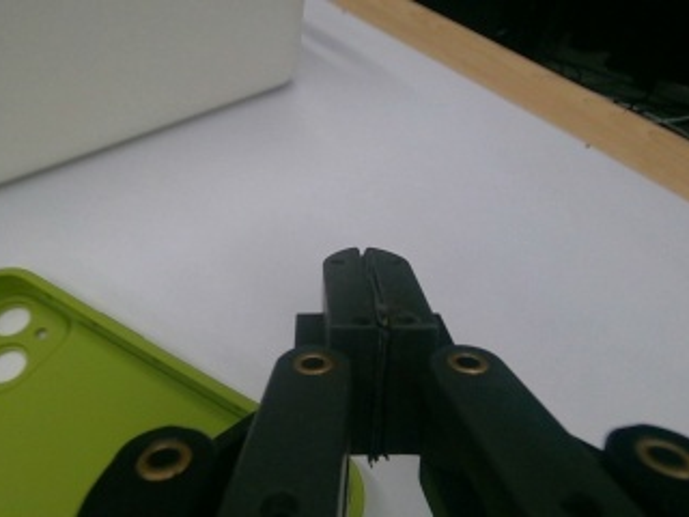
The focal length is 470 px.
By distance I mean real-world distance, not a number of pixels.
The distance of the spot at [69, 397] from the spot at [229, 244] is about 8 centimetres.
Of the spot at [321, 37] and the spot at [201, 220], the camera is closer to the spot at [201, 220].
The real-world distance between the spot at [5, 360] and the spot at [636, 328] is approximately 24 centimetres.
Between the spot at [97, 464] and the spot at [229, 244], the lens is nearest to the spot at [97, 464].
